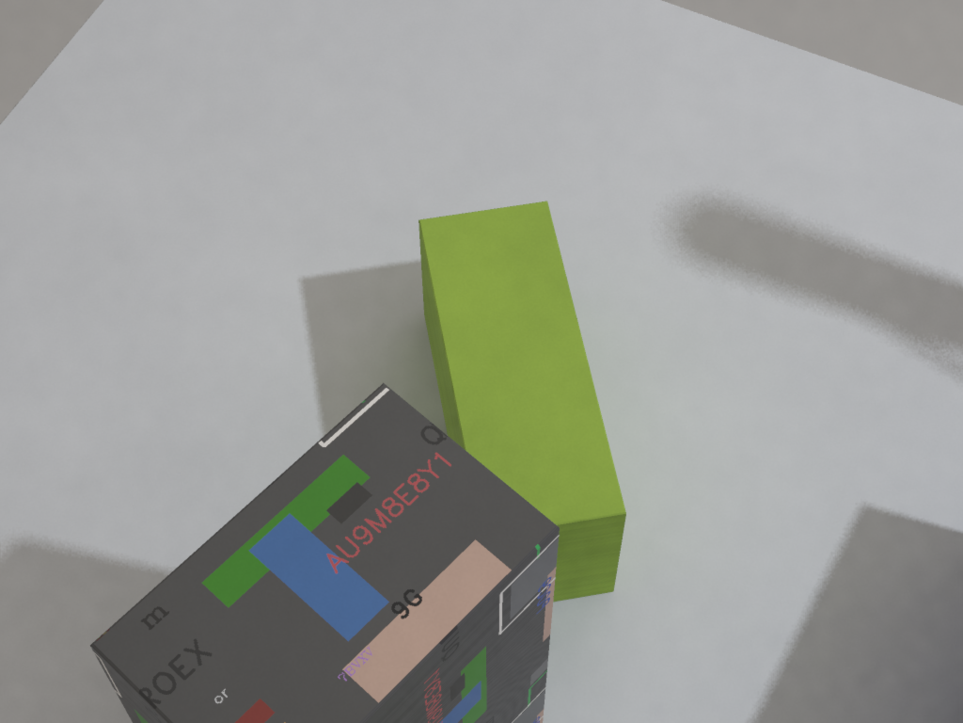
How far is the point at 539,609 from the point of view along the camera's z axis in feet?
1.428

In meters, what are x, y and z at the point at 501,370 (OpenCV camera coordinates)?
(0.007, 0.003, 0.544)

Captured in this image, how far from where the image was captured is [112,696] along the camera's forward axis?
55.0 centimetres

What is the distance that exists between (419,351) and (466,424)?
0.307ft

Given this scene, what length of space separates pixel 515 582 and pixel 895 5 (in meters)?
1.462

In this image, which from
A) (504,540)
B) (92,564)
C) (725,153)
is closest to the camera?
(504,540)

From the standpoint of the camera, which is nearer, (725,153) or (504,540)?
(504,540)

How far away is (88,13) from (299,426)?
1.239 meters

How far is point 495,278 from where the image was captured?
564mm

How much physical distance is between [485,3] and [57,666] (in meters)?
0.341

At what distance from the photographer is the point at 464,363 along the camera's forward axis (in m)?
0.546

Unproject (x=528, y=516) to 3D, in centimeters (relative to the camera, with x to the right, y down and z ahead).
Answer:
(1.2, 3.8, 40.3)

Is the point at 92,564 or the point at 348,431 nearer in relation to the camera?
the point at 348,431

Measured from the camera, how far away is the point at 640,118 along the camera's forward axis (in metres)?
0.682

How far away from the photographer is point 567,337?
55.1cm

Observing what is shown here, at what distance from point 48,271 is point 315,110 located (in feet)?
0.428

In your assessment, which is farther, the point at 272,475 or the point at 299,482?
the point at 272,475

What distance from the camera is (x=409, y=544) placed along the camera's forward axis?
1.310 feet

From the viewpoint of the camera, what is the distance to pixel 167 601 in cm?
39.2

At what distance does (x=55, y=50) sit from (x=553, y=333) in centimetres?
128.0

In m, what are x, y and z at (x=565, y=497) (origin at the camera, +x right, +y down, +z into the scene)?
(0.027, 0.043, 0.519)

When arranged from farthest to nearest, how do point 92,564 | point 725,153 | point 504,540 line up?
1. point 725,153
2. point 92,564
3. point 504,540

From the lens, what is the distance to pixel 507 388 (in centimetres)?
54.1
